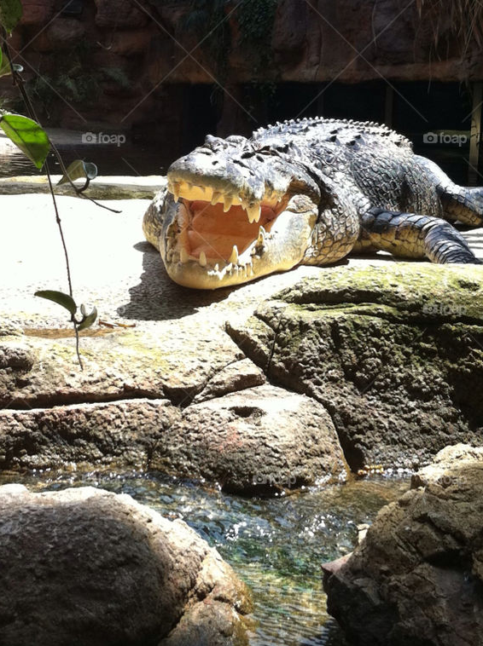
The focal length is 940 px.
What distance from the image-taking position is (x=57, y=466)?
9.00ft

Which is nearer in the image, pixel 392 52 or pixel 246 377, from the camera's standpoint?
pixel 246 377

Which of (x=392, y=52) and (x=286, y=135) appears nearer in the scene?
(x=286, y=135)

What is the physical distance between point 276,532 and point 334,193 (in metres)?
2.29

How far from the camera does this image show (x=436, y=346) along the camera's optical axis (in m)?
3.09

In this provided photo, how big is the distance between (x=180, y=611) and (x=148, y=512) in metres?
0.21

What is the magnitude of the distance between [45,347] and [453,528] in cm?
146

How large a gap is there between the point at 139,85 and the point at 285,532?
1298 centimetres

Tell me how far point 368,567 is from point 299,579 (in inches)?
13.8

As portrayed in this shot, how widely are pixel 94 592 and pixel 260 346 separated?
1348 millimetres

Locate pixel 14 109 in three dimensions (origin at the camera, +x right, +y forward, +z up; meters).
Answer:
(-2.92, 12.05, 2.75)

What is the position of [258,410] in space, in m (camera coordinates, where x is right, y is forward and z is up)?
(0.05, 2.83, -0.26)

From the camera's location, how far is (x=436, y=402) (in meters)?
3.07

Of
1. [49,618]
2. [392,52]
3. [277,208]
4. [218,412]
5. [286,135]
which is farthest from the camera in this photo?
[392,52]

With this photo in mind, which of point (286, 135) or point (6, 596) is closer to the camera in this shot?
point (6, 596)

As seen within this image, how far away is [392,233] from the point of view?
4.69 meters

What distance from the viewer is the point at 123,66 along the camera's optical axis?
1460cm

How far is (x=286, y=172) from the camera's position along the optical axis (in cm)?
421

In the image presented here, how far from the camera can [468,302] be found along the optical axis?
3134mm

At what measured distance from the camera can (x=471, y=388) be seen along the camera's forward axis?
3096 millimetres

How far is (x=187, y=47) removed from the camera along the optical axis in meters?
13.6

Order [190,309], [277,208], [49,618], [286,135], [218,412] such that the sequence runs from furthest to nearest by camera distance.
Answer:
[286,135], [277,208], [190,309], [218,412], [49,618]

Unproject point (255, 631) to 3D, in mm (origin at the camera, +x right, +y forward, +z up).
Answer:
(30, 1992, -635)
